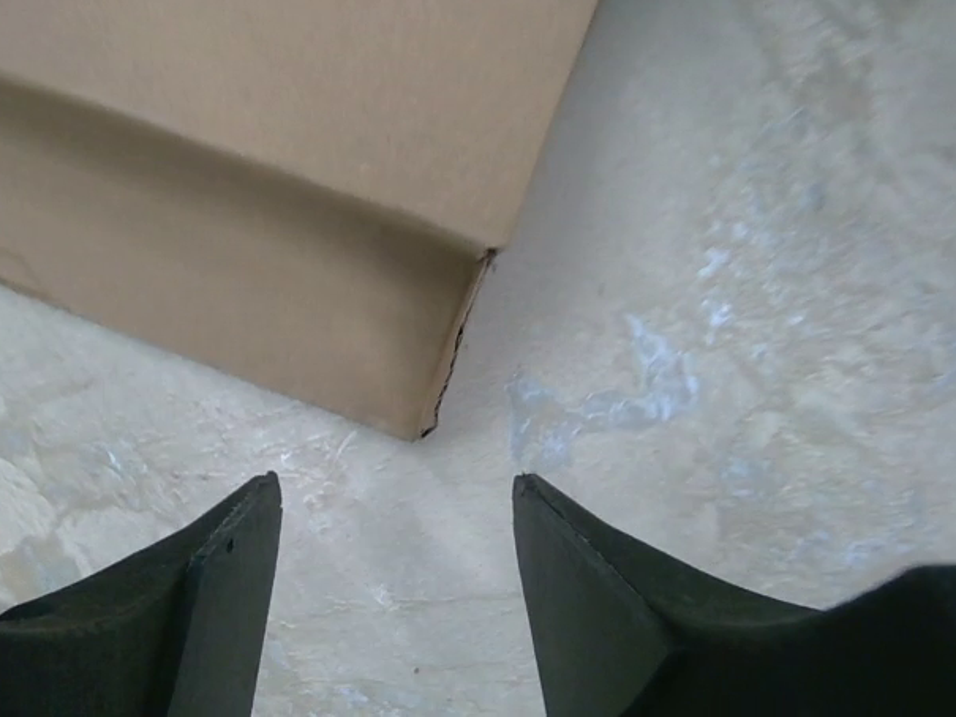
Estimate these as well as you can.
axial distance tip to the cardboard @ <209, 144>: 4 cm
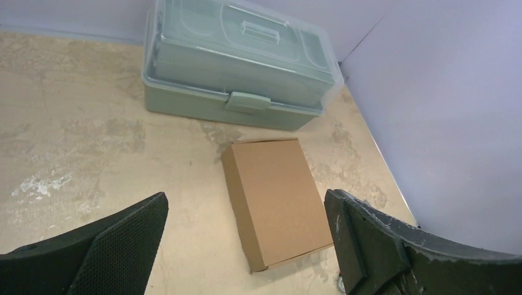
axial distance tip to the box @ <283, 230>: 15 cm
